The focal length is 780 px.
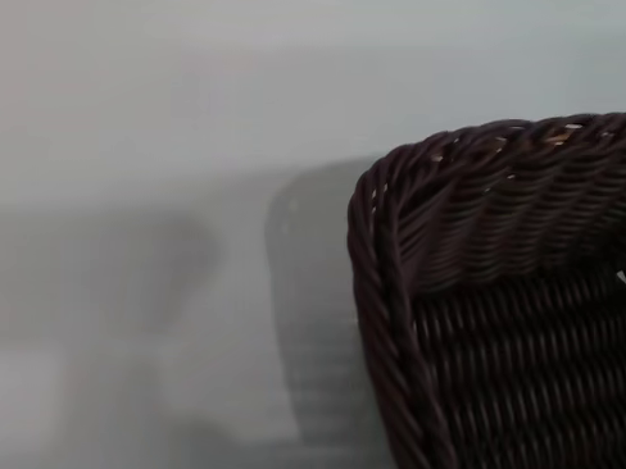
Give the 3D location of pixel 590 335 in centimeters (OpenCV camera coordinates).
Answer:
(12.9, 4.7, 36.4)

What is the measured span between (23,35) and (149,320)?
142 mm

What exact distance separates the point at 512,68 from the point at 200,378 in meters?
0.241

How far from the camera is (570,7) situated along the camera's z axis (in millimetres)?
456

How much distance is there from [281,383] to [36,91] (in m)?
0.162

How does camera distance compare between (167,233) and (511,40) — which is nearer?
(167,233)

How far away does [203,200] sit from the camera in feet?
1.112

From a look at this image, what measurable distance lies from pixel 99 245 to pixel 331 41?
160 mm

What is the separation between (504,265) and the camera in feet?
1.182

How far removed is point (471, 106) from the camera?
0.404 meters

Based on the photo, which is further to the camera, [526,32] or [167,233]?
[526,32]

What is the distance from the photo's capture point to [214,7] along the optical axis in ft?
1.262

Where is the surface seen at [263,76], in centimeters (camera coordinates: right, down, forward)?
(-2.4, -7.6, 37.6)

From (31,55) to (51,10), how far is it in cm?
2.7

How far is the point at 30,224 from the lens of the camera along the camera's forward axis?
0.314 m

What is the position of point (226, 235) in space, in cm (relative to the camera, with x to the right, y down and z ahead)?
(-3.7, 0.0, 33.6)

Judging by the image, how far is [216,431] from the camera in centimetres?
30.1

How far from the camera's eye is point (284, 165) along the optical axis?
1.174ft

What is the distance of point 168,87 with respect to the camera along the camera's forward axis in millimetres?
358

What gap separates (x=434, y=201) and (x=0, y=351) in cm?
16.9
